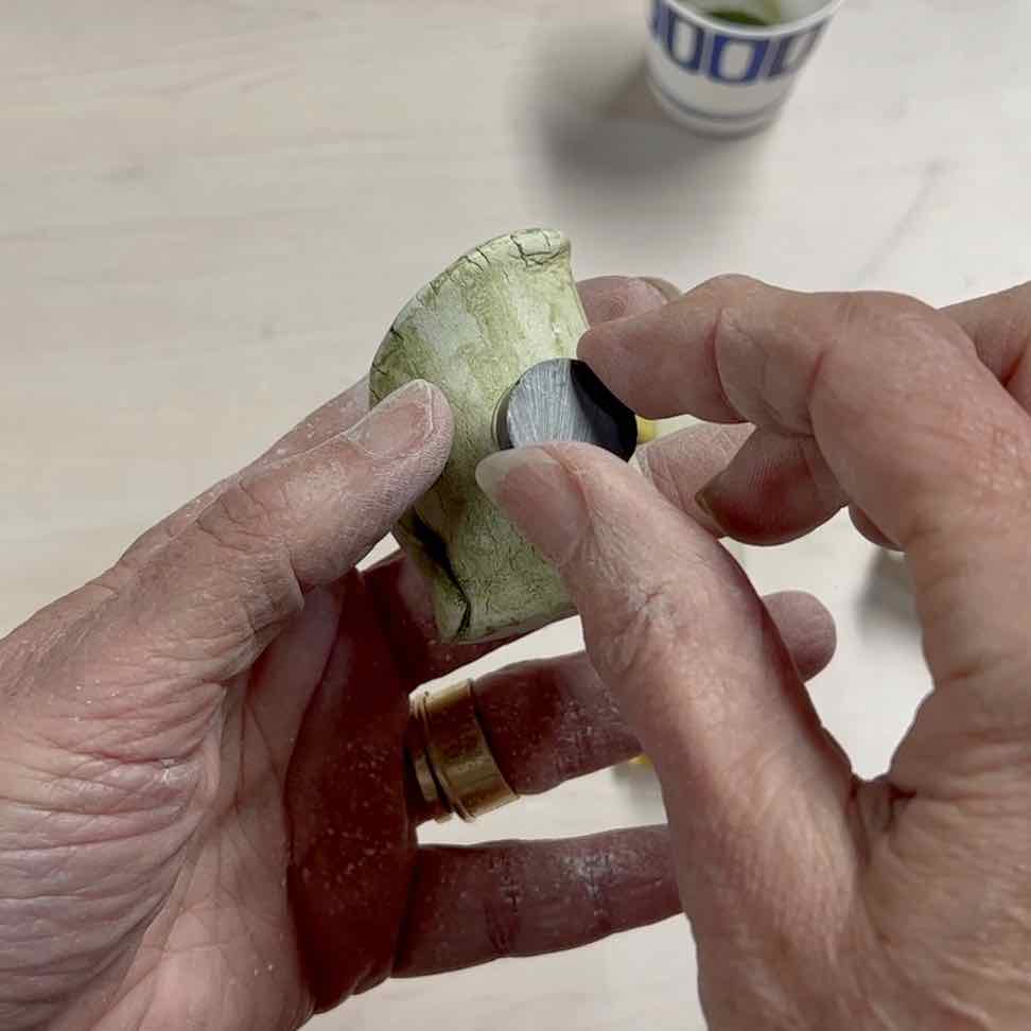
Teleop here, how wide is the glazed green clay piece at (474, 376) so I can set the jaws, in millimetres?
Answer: 31 millimetres
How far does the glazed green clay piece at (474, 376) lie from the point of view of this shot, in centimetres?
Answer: 25.9 centimetres
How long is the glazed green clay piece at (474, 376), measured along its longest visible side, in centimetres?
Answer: 6.0 centimetres
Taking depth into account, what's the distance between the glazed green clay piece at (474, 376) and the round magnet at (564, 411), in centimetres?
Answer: 1.5 centimetres
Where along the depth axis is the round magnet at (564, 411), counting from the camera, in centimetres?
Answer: 25.4 centimetres
